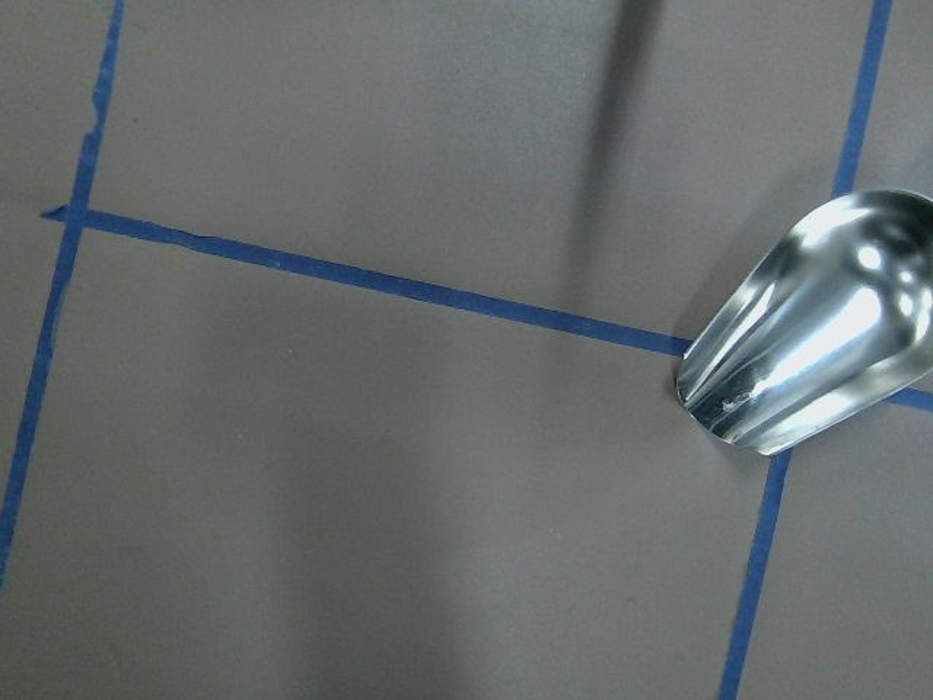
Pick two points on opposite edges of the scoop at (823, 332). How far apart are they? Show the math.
Real size: about 9.3 cm
Opposite edges: (776, 245), (865, 408)
Size in the image = sqrt((865 - 776)^2 + (408 - 245)^2) = 186 px
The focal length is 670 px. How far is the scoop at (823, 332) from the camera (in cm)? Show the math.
Distance from the camera = focal length * real size / size in the image = 670 * 9.3 / 186 = 33.5 cm
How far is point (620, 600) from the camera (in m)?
0.36
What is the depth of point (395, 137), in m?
0.36
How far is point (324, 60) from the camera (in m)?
0.36
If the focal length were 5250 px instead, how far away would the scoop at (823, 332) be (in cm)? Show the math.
Distance from the camera = focal length * real size / size in the image = 5250 * 9.3 / 186 = 262.5 cm
